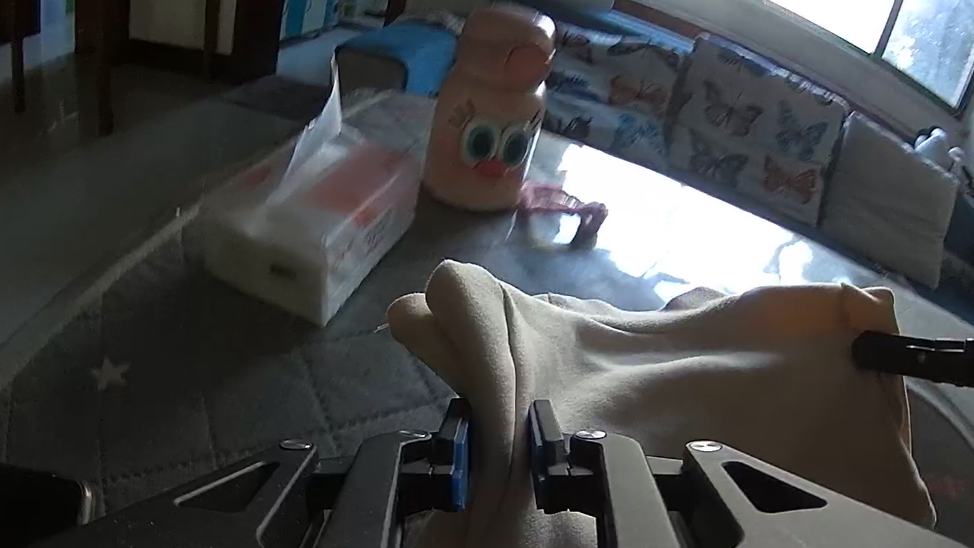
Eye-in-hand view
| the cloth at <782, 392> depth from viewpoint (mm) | 209 |
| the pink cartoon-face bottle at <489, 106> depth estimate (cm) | 35.5 |
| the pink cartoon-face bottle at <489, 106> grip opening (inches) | 3.1 |
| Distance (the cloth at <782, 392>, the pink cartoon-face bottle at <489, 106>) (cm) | 26.2 |
